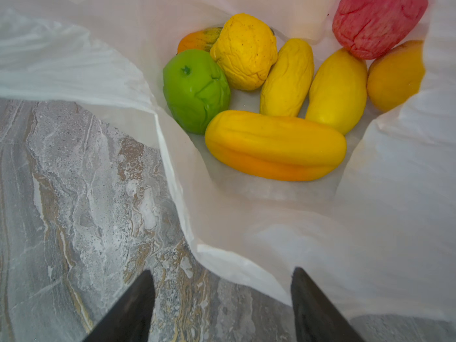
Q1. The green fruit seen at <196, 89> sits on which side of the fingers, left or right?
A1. left

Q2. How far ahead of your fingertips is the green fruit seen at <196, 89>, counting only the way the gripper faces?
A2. 14.8 centimetres

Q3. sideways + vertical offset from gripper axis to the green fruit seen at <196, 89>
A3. 2.3 centimetres left and 4.8 centimetres up

